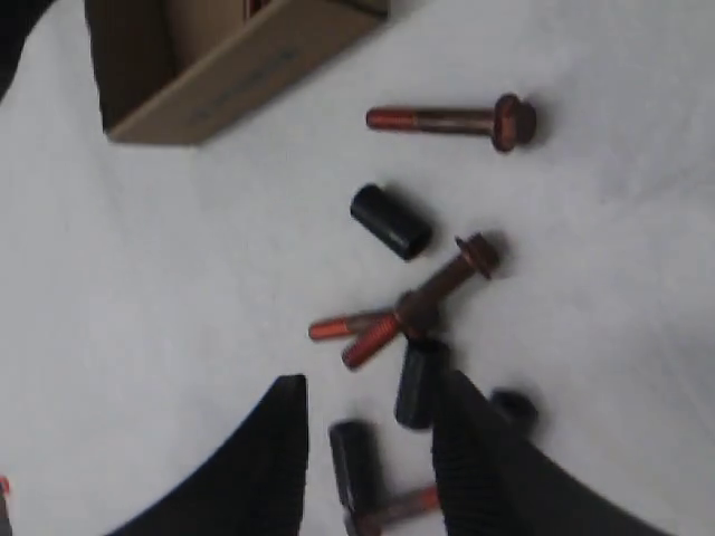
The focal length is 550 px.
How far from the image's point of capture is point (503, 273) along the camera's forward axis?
21.7 centimetres

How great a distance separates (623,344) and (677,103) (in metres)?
0.082

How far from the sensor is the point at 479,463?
81mm

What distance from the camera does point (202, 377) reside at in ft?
1.123

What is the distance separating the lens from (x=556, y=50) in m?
0.198

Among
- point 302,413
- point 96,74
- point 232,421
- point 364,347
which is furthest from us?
point 232,421

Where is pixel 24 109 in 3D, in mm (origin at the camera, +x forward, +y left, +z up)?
(456, 282, 111)

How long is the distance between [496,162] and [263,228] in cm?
13.7

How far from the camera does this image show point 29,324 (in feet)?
1.602

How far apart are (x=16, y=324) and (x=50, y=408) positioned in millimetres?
88

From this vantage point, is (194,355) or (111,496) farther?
(111,496)

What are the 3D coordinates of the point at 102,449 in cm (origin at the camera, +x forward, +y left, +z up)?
(43.0, 20.5, -16.0)

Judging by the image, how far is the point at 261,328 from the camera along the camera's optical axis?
12.01 inches

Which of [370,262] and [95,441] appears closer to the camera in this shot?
[370,262]

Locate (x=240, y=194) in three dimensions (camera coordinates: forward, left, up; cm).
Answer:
(30.6, 7.0, 2.8)

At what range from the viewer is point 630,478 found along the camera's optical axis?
0.194 meters

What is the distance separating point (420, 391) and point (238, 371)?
13.5cm

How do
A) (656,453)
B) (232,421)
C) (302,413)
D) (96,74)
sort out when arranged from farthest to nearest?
1. (232,421)
2. (96,74)
3. (656,453)
4. (302,413)

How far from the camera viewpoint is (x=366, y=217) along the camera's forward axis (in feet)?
0.779

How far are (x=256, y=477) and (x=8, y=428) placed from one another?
23.24 inches

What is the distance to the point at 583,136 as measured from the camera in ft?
0.639

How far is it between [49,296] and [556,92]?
1.424 ft

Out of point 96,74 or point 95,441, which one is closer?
point 96,74
